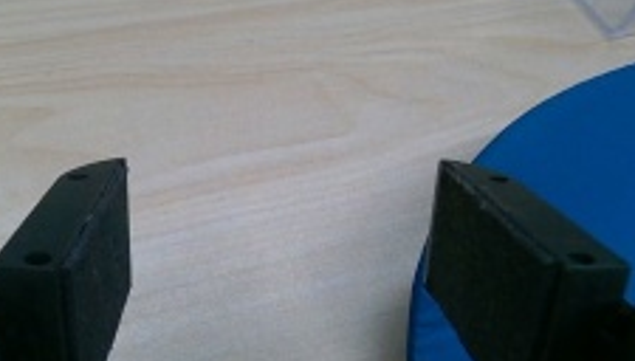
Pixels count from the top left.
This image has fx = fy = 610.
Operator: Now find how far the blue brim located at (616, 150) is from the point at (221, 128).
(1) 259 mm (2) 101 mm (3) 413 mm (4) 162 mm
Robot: 2
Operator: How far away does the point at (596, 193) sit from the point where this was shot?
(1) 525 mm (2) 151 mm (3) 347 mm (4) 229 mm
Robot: 2
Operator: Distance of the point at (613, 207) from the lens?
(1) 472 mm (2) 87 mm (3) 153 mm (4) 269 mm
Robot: 3
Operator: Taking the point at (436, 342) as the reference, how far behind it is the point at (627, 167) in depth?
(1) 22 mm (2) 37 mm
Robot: 1
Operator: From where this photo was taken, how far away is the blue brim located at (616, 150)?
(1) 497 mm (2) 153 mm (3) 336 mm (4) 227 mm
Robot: 2
